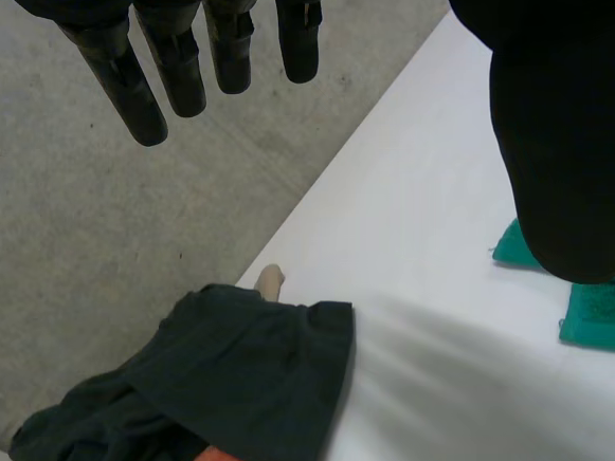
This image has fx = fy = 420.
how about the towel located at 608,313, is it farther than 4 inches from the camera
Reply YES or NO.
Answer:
YES
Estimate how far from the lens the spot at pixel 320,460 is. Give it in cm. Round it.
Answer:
28 centimeters
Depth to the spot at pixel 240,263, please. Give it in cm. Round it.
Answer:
70 centimeters
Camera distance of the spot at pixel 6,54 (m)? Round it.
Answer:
0.55 meters
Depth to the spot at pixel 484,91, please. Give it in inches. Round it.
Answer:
18 inches
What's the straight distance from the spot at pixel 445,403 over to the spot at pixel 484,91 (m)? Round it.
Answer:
0.36 meters
